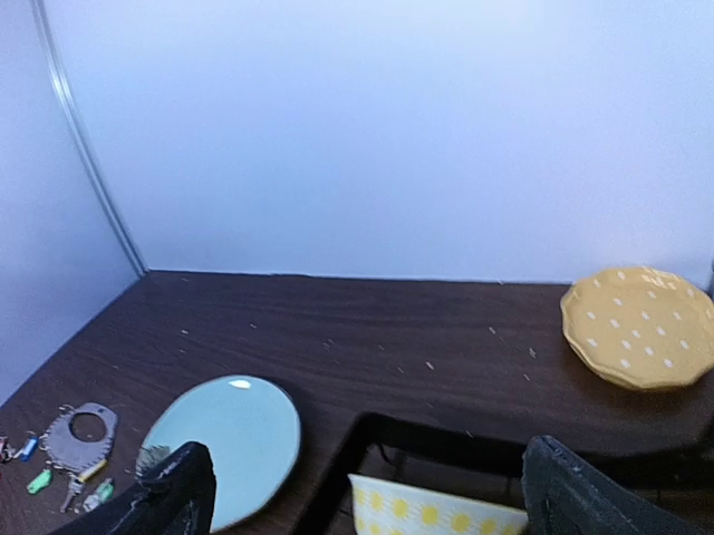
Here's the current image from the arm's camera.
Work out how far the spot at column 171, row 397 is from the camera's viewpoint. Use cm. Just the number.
44.7
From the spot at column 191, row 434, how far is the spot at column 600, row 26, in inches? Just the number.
24.5
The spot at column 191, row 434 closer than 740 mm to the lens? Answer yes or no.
yes
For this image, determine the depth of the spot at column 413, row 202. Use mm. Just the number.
486
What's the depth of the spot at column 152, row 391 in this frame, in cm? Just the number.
46.3
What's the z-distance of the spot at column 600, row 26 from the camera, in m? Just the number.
0.278
